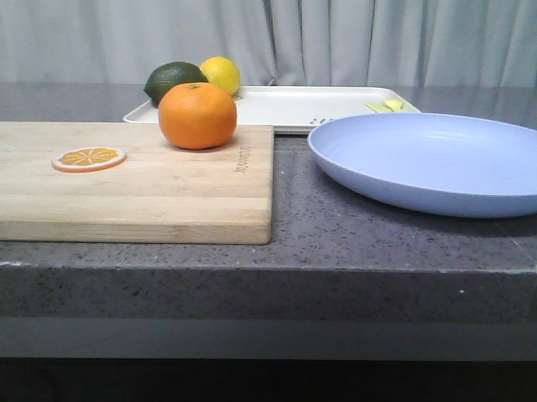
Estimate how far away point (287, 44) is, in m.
0.792
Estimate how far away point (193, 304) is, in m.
0.254
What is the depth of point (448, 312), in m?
0.253
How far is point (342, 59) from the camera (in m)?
0.807
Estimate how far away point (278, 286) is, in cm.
24.8
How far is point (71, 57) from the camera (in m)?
0.814
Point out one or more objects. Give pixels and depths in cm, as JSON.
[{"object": "orange fruit", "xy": [193, 115], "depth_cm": 36.2}, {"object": "orange slice", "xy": [69, 164], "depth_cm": 33.4}, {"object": "dark green lime", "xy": [166, 76], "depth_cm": 58.4}, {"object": "grey curtain", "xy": [270, 43], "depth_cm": 79.9}, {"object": "yellow plastic spoon", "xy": [393, 105], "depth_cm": 60.1}, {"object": "yellow lemon", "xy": [219, 71], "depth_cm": 63.8}]
